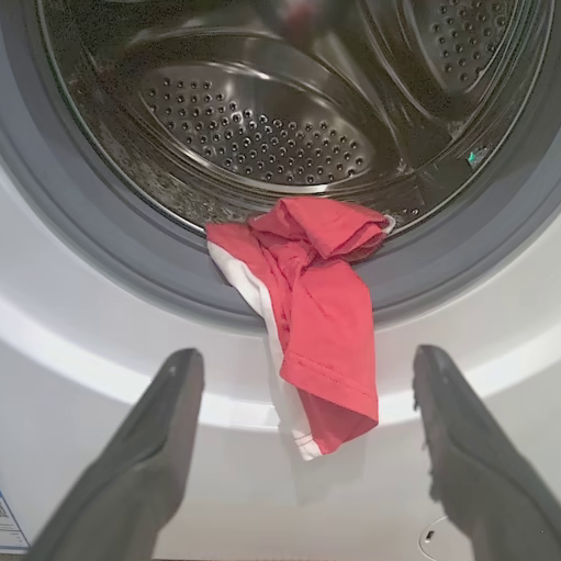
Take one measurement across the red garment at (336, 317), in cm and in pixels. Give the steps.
Physical size ~ 15.4 cm
Edges: (284, 198), (378, 411)
Size in the image = sqrt((378 - 284)**2 + (411 - 198)**2) = 233 px
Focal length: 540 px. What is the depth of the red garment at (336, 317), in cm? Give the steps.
Depth = focal length * physical size / size in the image = 540 * 15.4 / 233 = 35.7 cm
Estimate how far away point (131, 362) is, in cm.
37.9
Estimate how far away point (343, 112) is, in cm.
65.2
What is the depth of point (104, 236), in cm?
32.2
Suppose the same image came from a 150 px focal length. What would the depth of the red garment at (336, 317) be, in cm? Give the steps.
Depth = focal length * physical size / size in the image = 150 * 15.4 / 233 = 9.9 cm
